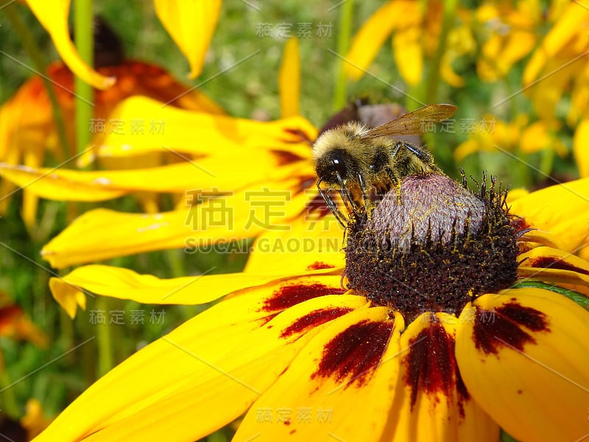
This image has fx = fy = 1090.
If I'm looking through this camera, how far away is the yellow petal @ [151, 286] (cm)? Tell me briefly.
The camera is separated from the yellow petal @ [151, 286] by 11.0 centimeters.
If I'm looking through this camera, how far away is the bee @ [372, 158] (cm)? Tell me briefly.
The camera is separated from the bee @ [372, 158] by 11.1 centimeters.
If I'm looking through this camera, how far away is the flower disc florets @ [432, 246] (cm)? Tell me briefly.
The camera is separated from the flower disc florets @ [432, 246] by 9.9 centimeters.
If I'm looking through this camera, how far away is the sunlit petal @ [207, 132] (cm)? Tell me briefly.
The camera is separated from the sunlit petal @ [207, 132] by 14.1 centimeters.
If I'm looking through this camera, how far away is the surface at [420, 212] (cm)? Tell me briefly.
The camera is separated from the surface at [420, 212] by 9.9 centimeters.
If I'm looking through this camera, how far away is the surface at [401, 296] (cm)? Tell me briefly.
The camera is separated from the surface at [401, 296] by 9.9 centimeters.
